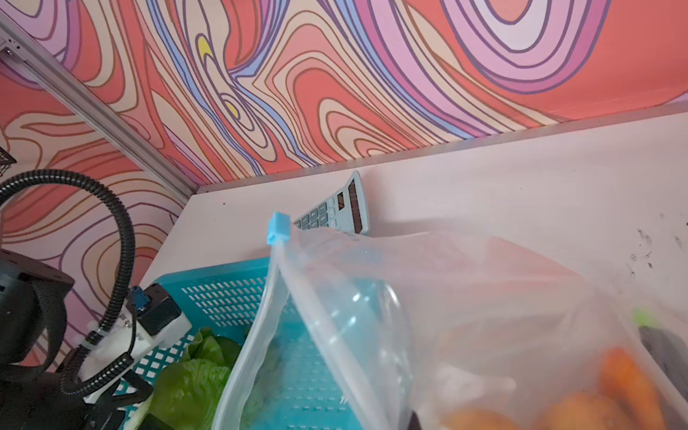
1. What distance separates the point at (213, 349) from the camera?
0.448 m.
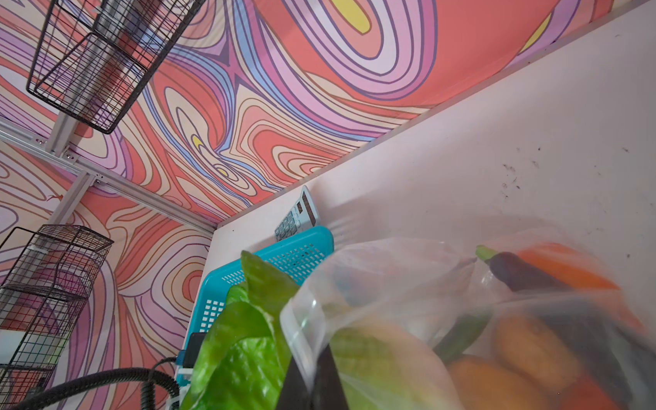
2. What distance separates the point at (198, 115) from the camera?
0.562 m.
